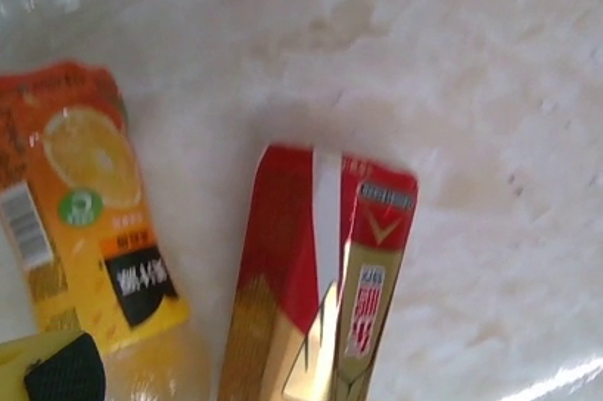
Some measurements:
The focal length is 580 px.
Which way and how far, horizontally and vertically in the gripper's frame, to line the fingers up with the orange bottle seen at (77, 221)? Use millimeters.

Left 125 mm, down 55 mm

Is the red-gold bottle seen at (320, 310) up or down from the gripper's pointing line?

Down

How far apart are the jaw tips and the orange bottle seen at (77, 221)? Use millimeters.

187 mm

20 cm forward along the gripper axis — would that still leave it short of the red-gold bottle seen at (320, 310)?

Nope

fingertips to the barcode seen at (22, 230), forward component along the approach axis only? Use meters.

0.12 m

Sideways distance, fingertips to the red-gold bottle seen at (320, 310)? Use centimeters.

Left 3 cm

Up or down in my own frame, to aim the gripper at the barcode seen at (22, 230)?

Down

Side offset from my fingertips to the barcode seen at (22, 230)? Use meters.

Left 0.15 m

